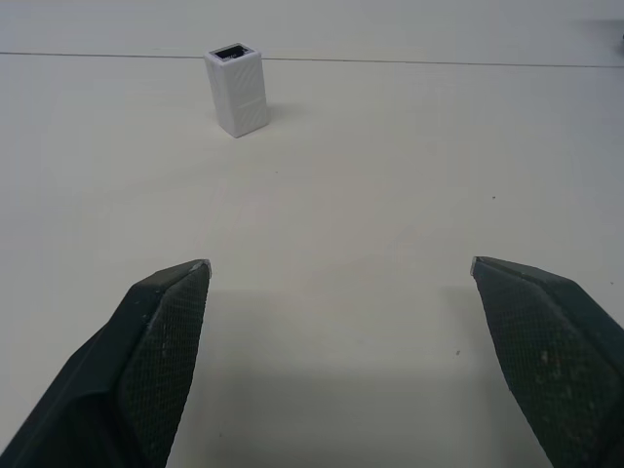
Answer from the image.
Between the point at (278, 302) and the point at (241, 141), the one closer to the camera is the point at (278, 302).
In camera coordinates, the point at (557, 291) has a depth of 2.8 in.
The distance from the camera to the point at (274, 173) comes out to 6.5 in.
